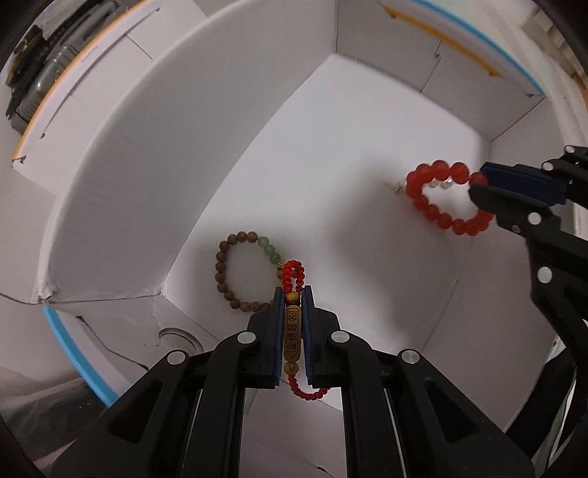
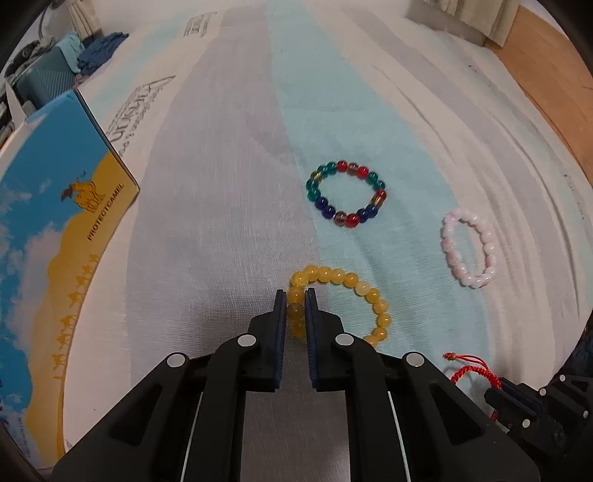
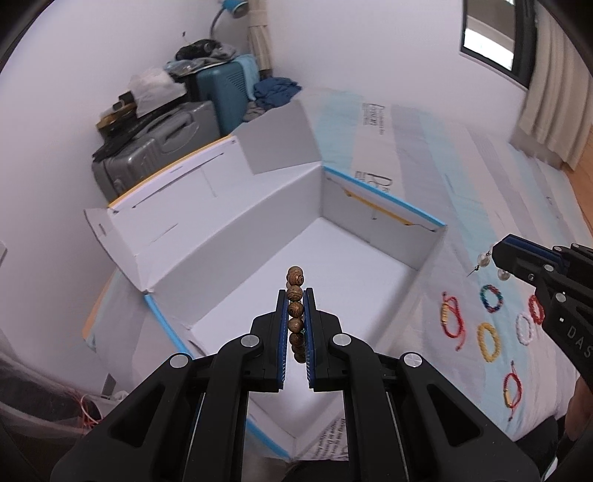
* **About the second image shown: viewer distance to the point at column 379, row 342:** 0.135 meters
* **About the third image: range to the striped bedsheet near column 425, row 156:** 0.668 meters
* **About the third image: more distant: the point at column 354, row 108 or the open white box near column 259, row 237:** the point at column 354, row 108
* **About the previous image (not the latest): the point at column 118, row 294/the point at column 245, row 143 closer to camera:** the point at column 118, row 294
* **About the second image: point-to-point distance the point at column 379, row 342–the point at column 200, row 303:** 0.122 meters
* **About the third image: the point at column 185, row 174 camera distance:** 0.438 meters
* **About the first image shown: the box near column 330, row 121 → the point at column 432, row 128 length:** 0.111 meters
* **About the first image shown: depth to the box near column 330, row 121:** 0.186 meters
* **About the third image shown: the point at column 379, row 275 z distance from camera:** 0.367 meters
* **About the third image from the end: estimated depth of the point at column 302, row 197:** 0.177 meters
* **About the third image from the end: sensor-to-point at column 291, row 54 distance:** 0.147 meters
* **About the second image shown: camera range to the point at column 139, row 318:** 0.128 meters
